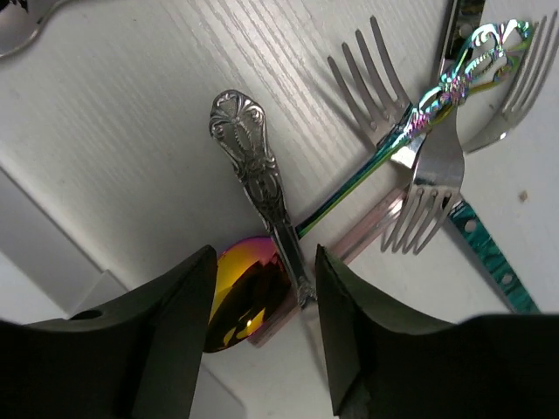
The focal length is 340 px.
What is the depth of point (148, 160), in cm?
15.9
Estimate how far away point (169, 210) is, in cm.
16.8
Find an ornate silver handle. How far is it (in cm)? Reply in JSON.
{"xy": [238, 118], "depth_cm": 15.4}
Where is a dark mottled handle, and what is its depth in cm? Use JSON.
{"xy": [463, 216], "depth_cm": 17.1}
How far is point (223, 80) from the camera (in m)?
0.152
